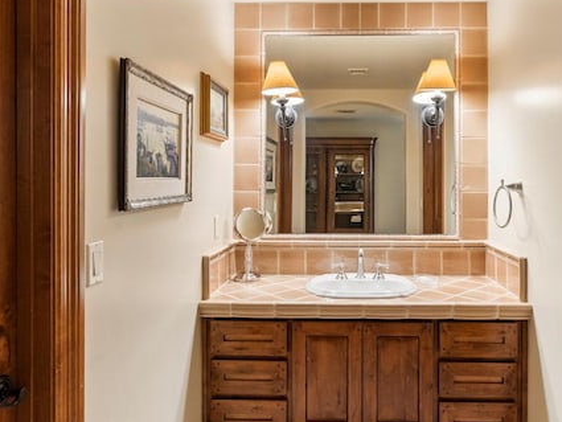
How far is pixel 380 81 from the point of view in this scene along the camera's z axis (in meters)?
2.67

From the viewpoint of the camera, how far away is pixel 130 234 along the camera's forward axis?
1.51m

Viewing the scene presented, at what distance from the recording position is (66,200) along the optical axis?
1170 millimetres

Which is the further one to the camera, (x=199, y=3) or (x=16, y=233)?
(x=199, y=3)

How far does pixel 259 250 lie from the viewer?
2782mm

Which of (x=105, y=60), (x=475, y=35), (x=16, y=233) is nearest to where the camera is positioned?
(x=16, y=233)

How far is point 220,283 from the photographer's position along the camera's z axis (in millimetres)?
2513

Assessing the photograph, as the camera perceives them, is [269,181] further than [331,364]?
Yes

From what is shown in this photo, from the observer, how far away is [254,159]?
2.80 metres

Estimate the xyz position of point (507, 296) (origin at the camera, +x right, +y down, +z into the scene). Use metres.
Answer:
(1.08, 0.41, 2.15)

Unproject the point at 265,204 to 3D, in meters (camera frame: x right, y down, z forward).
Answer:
(-0.09, -0.04, 2.80)

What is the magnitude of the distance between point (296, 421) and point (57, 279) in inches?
58.2

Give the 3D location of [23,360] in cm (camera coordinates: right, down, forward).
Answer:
(-58, 34, 116)

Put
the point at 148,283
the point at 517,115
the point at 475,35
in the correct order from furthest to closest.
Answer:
the point at 475,35 → the point at 517,115 → the point at 148,283

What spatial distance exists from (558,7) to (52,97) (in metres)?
1.70

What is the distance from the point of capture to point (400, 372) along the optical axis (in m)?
2.15

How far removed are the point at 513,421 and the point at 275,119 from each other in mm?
1983

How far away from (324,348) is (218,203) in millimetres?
911

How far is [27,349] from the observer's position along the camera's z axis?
1161mm

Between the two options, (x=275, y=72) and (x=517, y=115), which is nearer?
(x=517, y=115)

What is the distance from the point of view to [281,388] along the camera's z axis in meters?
2.24

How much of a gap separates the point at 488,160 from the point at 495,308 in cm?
93

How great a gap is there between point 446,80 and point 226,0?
1298mm
